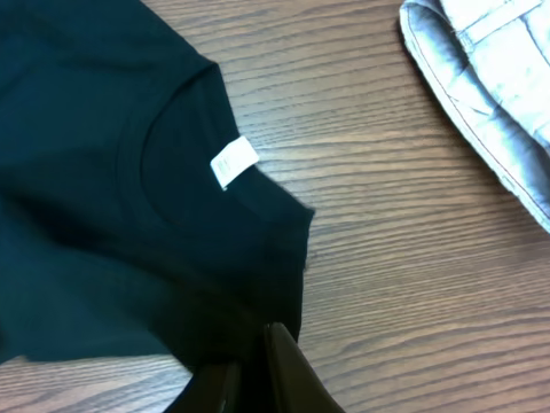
Prompt: Looking at this photo, what's the depth of point (x=507, y=184)?
[A] 43.6 centimetres
[B] 67.7 centimetres
[C] 28.1 centimetres
[D] 105.2 centimetres
Response: C

Prompt: Looking at this photo, what's the depth of point (x=362, y=332)?
[A] 14.7 centimetres
[B] 123.9 centimetres
[C] 29.9 centimetres
[D] 60.8 centimetres
Response: C

Prompt: Looking at this photo, what's the depth of point (x=69, y=221)?
[A] 7.7 centimetres
[B] 27.8 centimetres
[C] 14.6 centimetres
[D] 52.8 centimetres
Response: B

Prompt: Looking at this photo, what's the depth of point (x=21, y=312)?
[A] 26.4 centimetres
[B] 13.4 centimetres
Response: A

